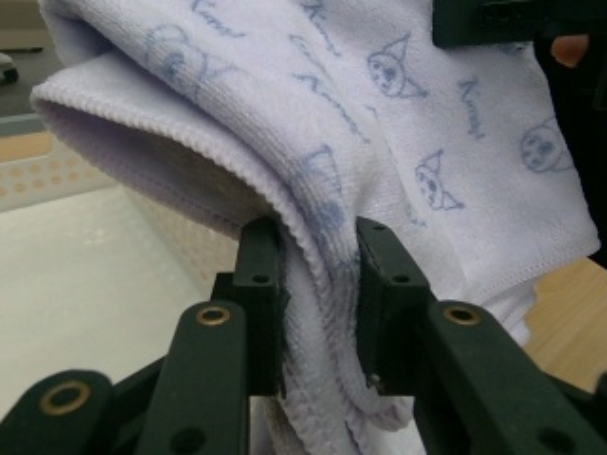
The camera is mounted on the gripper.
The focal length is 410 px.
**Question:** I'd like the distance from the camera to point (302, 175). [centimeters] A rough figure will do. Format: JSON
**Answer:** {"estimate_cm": 8}

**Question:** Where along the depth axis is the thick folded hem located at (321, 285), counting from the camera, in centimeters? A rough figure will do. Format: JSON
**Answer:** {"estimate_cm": 9}

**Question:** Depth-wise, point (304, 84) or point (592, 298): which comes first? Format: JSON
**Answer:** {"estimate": "point (304, 84)"}

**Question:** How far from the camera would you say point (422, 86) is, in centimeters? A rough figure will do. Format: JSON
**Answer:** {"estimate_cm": 17}

